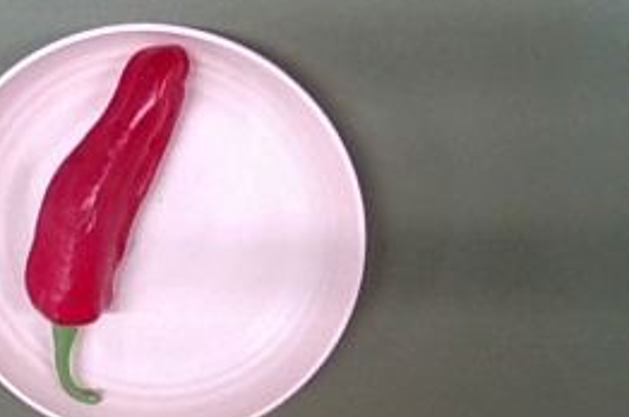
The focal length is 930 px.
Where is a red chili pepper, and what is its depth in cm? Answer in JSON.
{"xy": [97, 192], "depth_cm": 40.2}
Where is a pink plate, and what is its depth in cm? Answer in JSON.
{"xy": [241, 274], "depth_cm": 44.6}
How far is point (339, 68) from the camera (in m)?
0.424
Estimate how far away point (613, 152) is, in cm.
42.6
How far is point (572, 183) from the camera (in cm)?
43.1
